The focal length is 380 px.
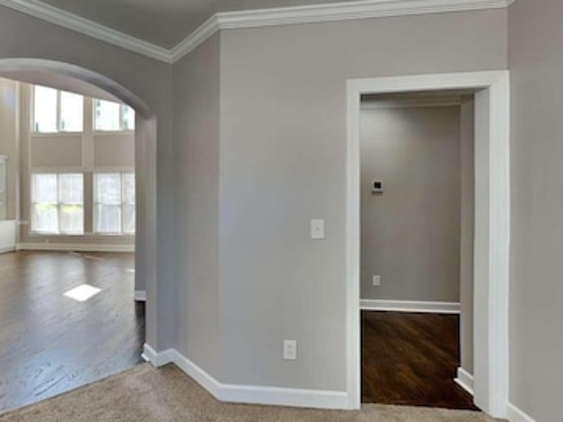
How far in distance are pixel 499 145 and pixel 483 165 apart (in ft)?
0.50

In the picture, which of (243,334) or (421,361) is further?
(421,361)

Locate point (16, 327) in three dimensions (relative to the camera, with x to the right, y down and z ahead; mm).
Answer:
(-2803, 1226, 3601)

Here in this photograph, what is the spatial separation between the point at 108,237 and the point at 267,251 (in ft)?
26.2

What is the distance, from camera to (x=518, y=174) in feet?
8.46

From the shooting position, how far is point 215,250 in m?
2.66

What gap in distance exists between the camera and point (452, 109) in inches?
198

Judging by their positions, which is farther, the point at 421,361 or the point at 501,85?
the point at 421,361

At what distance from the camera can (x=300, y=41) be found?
2579 millimetres

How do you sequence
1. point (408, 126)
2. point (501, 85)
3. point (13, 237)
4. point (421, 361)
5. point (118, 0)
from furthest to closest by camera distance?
point (13, 237) → point (408, 126) → point (421, 361) → point (501, 85) → point (118, 0)

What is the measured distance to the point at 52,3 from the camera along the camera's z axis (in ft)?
7.13

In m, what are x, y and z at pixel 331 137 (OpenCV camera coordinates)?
(0.30, -0.49, 2.60)

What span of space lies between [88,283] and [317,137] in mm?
4889

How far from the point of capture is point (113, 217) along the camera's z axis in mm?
9419

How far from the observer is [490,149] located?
265cm

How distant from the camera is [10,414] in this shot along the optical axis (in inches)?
85.3

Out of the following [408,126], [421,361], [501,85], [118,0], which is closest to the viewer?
[118,0]

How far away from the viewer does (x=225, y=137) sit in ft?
8.48

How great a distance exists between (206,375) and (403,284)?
3.10 metres

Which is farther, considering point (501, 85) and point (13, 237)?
point (13, 237)

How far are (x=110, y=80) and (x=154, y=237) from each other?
1.29m

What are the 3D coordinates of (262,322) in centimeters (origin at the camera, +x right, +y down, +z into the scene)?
(-16, 75, 264)

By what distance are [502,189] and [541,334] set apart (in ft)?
2.78
